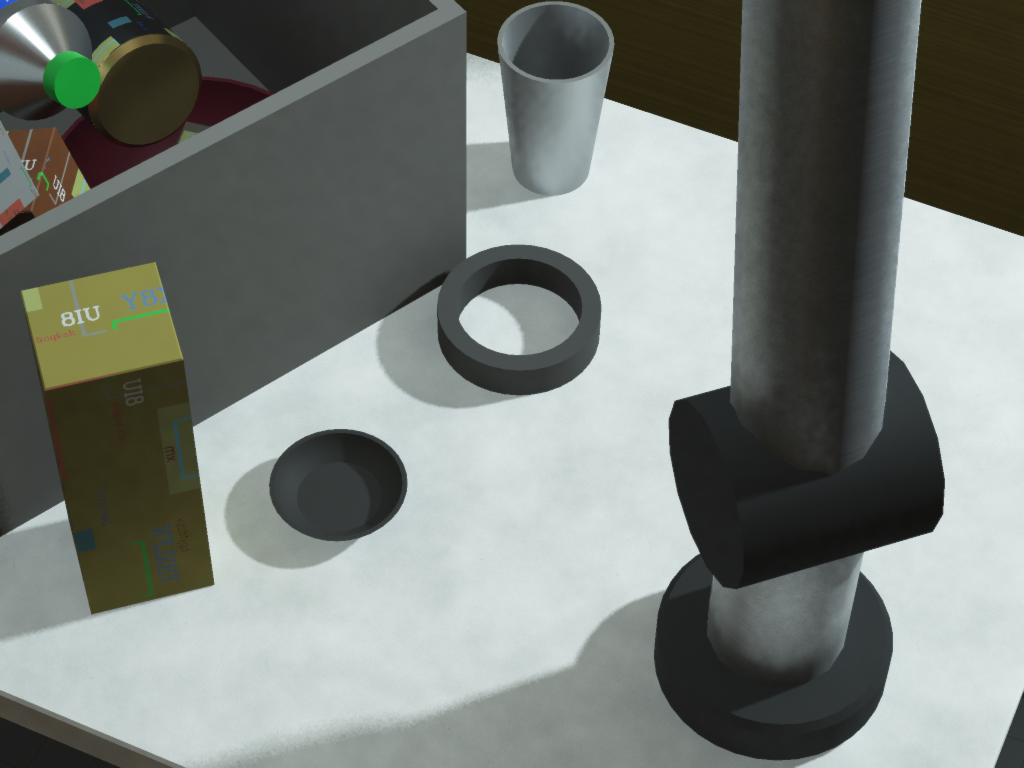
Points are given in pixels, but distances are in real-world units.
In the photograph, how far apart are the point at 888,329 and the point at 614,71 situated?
938mm

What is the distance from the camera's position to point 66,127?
1.656 m

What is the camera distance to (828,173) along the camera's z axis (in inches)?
43.15

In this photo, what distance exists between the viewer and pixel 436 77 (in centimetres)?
143.8

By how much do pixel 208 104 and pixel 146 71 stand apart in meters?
0.123

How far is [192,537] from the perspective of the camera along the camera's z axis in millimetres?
1400

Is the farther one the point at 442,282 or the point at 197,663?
the point at 442,282

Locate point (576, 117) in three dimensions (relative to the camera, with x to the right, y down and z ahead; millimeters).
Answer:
(40, -164, 1567)

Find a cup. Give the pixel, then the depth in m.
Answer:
[550, 107], 1.555 m

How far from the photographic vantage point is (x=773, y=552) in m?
1.230

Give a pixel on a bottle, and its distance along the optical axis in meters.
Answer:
(44, 60), 1.444 meters

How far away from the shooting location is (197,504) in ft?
4.521

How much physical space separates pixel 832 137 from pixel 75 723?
22.07 inches

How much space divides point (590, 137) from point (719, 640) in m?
0.378

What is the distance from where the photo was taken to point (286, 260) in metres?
1.461

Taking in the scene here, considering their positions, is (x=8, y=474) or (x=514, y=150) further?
(x=514, y=150)

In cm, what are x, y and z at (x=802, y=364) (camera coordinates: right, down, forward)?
(13.3, -0.9, 117.3)

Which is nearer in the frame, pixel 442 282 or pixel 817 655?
pixel 817 655

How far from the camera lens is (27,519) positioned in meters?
1.466
